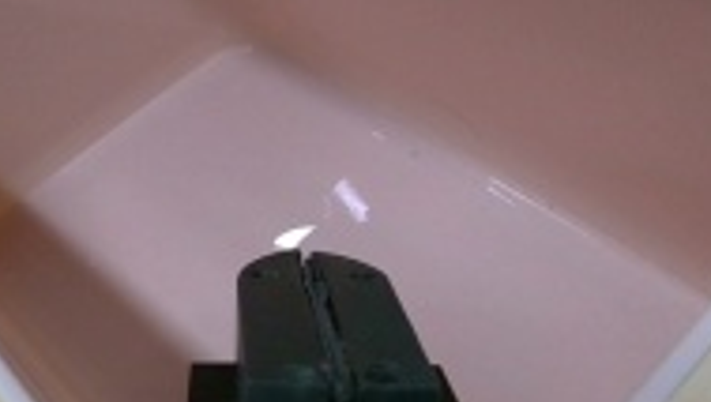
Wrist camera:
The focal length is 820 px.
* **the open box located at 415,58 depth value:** 26.3 cm.
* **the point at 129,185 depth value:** 27.7 cm.
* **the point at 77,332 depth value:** 24.0 cm.
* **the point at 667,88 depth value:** 19.9 cm.
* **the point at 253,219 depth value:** 26.4 cm.
